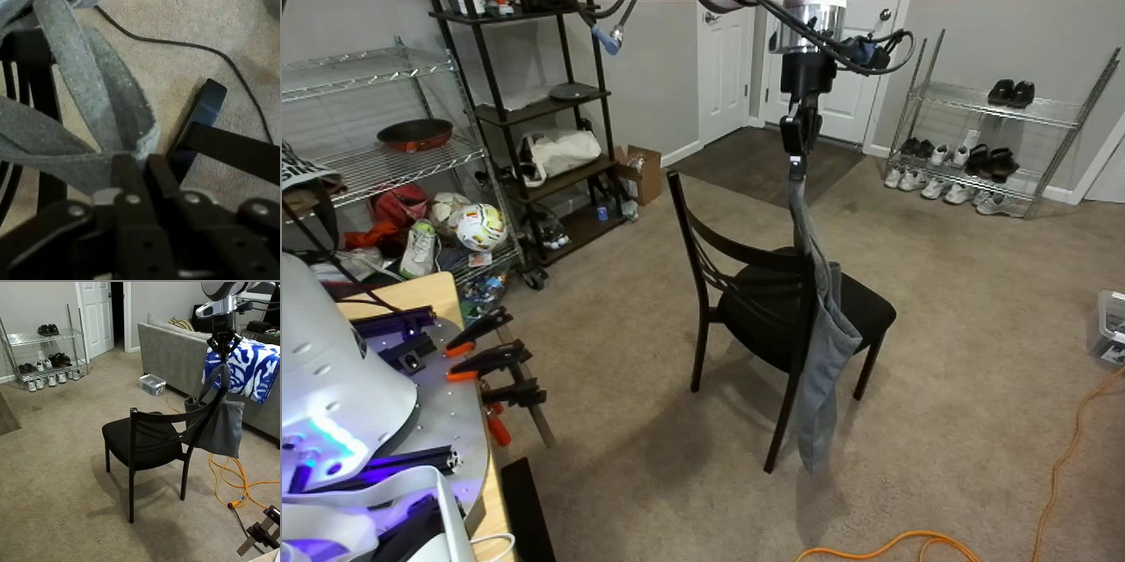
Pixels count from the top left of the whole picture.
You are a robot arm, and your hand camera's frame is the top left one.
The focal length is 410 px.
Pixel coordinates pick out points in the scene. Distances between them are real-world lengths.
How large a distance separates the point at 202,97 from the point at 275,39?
0.349 m

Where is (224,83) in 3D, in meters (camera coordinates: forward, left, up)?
(1.400, -0.266, 0.184)

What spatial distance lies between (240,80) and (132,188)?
1340 millimetres

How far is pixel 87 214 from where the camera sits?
118 millimetres

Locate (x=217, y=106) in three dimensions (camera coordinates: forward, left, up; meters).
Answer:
(1.317, -0.228, 0.103)

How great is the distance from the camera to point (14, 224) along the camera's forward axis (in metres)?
1.211

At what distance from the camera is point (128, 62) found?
125.0cm

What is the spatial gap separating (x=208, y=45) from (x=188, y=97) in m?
0.171

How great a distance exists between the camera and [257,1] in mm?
1382

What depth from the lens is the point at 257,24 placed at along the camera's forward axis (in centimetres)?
140.1

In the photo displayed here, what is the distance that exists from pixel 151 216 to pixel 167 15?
1217 millimetres

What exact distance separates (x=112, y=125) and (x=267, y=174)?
82.0 centimetres

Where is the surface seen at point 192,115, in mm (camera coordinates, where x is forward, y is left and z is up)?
(1293, -153, 74)

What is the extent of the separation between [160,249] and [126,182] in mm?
49

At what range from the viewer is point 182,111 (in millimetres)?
1358

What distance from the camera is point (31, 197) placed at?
1.215 meters

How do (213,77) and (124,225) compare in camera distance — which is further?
(213,77)

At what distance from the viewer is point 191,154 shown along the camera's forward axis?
1304 millimetres

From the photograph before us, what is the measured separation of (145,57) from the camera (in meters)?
1.268
